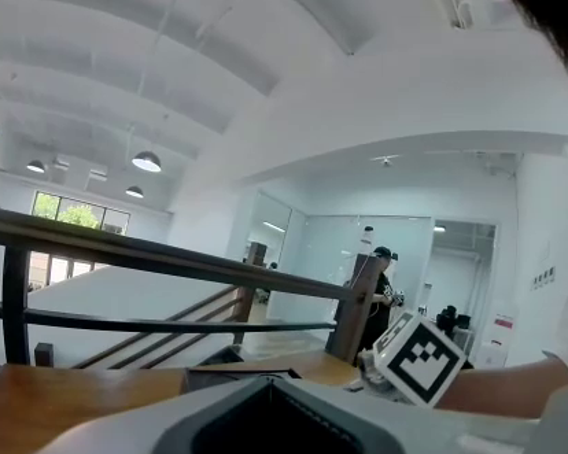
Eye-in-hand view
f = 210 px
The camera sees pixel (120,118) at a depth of 3.19 m.
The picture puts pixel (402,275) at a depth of 2.76 m.
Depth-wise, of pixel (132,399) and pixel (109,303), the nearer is pixel (132,399).
